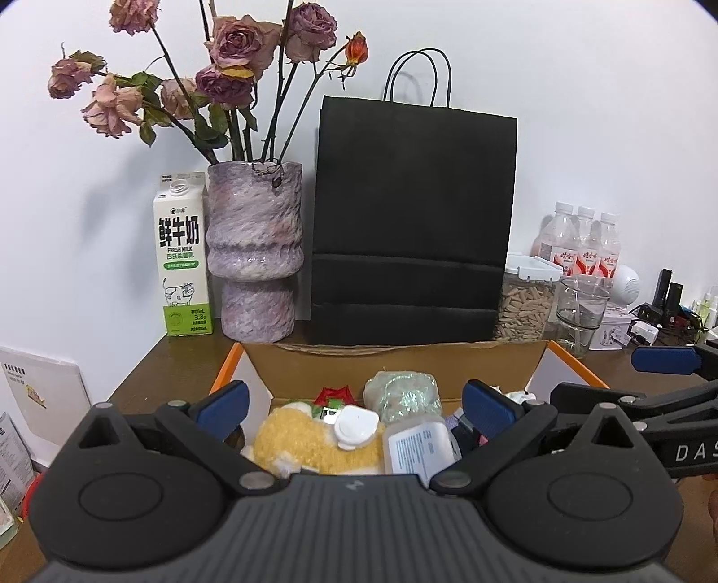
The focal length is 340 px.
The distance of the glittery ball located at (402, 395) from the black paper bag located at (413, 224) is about 8.9 inches.
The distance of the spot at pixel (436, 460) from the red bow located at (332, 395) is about 5.2 inches.
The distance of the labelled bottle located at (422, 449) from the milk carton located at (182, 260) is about 15.6 inches.
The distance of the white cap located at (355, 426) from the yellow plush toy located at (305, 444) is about 1.5 inches.
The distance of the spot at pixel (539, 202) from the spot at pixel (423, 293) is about 11.7 inches.
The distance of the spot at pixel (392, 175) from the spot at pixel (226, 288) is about 10.4 inches.
